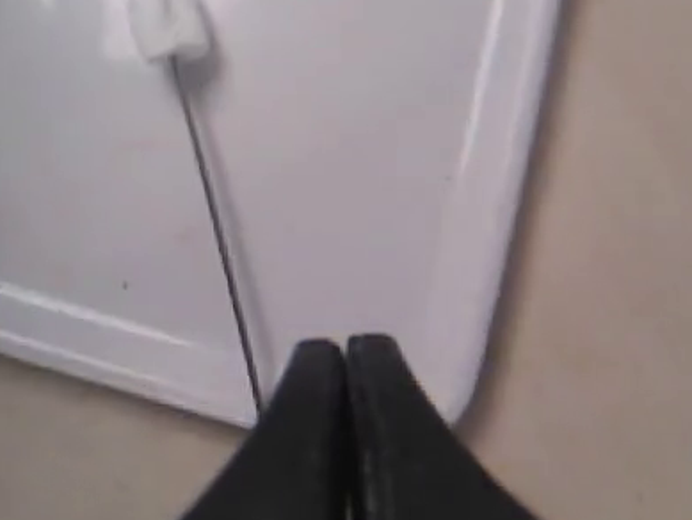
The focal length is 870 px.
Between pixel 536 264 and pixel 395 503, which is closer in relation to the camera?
pixel 395 503

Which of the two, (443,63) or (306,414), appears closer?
(306,414)

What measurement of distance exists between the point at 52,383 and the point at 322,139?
0.112 meters

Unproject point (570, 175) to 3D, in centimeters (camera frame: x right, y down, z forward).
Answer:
(6.9, -2.6, 27.1)

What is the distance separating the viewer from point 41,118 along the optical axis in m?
0.285

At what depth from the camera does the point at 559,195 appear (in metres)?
0.271

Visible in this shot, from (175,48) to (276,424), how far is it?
21.4 centimetres

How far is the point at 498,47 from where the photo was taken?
27.6 cm

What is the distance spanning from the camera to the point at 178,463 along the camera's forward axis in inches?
10.69

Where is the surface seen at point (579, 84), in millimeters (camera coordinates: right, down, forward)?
(74, -55, 274)

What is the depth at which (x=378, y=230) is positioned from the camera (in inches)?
10.72

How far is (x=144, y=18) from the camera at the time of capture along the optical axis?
28.6cm

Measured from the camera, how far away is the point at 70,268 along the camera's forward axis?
0.279m

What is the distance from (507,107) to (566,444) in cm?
10.1

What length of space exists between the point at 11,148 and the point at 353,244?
11.7cm

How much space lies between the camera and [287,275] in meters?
0.273

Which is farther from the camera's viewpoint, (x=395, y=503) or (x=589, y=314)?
(x=589, y=314)

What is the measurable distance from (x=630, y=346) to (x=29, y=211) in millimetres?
191

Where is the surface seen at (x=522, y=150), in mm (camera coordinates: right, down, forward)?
(54, -33, 266)

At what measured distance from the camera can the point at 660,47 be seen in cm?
27.4

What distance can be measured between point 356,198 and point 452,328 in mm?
49
